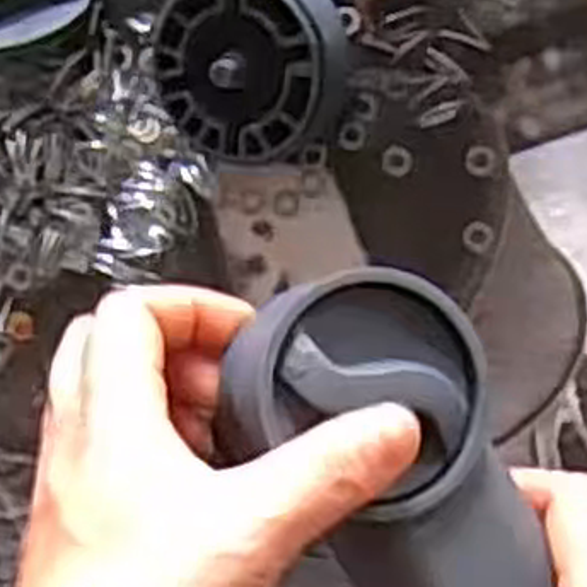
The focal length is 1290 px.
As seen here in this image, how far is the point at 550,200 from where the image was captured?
1.464 ft

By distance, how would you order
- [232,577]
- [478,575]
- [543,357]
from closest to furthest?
[232,577] → [478,575] → [543,357]

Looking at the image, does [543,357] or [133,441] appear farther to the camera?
[543,357]

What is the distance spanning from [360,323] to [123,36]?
0.544 ft

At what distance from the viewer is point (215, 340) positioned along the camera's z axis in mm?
374

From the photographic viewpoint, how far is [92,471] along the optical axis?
1.075 feet

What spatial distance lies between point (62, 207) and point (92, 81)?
0.046m

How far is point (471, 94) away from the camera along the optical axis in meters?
0.448

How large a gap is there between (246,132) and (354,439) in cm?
13.8

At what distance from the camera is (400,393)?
34.8 cm

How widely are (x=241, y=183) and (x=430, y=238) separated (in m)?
0.069

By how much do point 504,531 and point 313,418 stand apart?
6.5cm

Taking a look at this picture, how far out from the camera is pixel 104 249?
1.443ft

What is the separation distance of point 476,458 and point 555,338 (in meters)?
0.099

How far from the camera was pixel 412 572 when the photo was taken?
1.147ft

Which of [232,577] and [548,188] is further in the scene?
[548,188]

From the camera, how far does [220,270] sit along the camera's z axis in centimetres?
45.4

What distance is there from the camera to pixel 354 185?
452mm

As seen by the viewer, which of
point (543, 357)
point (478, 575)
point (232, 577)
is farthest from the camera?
point (543, 357)

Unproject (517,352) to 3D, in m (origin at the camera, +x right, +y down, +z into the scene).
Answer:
(0.076, 0.020, 0.446)

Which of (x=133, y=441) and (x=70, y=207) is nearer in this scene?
(x=133, y=441)

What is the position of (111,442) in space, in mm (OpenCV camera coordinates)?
(-47, 39, 330)

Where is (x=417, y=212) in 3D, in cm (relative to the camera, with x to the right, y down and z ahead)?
(4.2, -2.8, 44.9)
